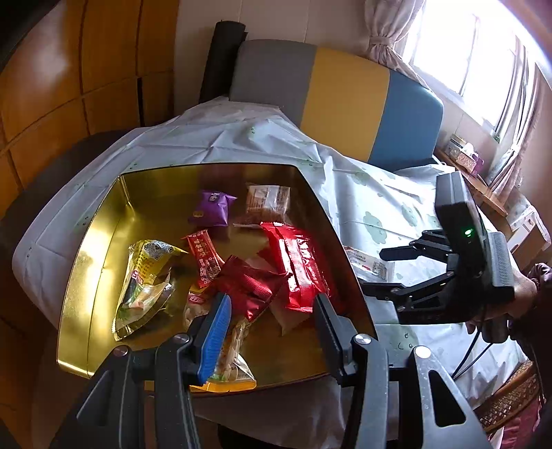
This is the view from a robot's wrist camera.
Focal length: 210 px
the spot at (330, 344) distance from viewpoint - 79 millimetres
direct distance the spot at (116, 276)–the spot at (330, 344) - 243 millimetres
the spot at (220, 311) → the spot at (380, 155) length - 1117 millimetres
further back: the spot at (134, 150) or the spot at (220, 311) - The spot at (134, 150)
